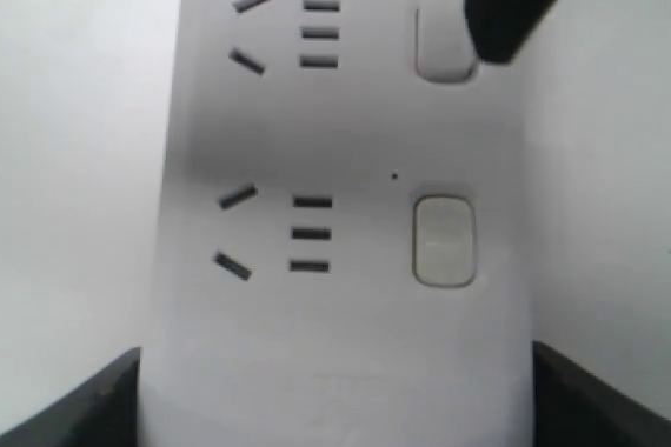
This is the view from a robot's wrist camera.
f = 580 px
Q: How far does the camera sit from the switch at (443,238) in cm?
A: around 10.3 centimetres
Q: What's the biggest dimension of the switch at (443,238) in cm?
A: around 1.6 centimetres
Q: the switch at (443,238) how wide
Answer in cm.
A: around 1.0 centimetres
